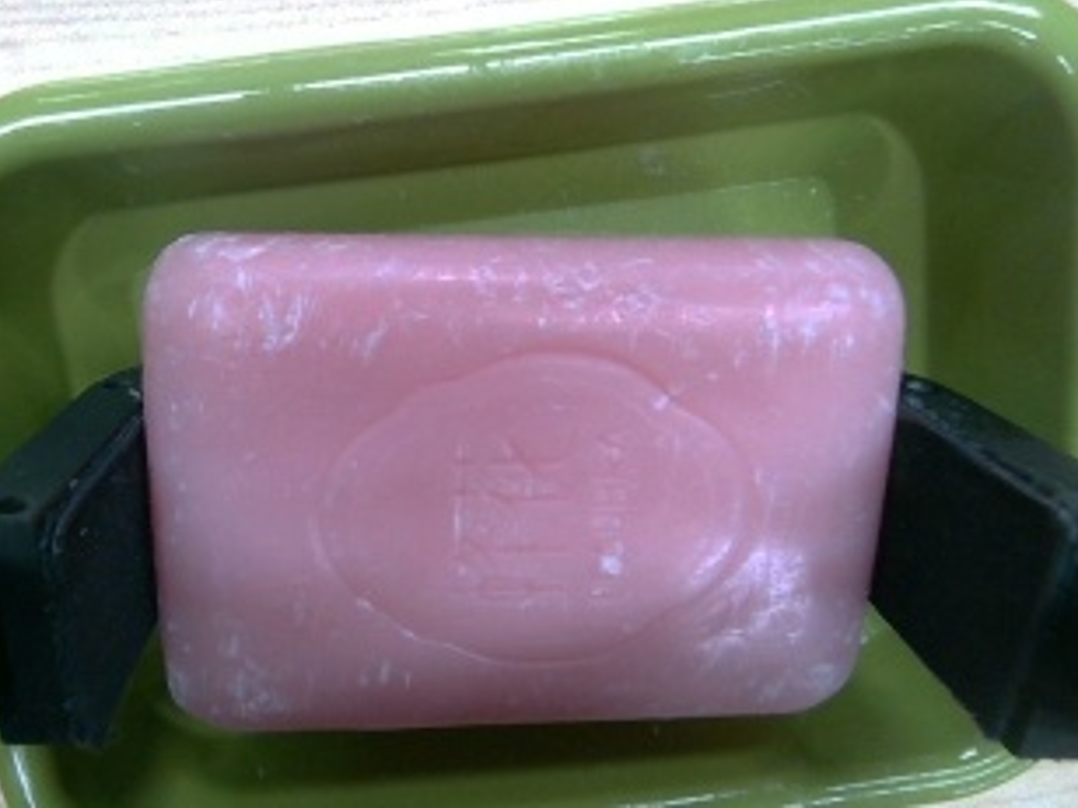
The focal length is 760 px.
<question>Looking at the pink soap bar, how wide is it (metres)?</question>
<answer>0.047 m</answer>
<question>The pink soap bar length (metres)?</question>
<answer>0.070 m</answer>
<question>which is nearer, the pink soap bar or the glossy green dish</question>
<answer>The pink soap bar</answer>
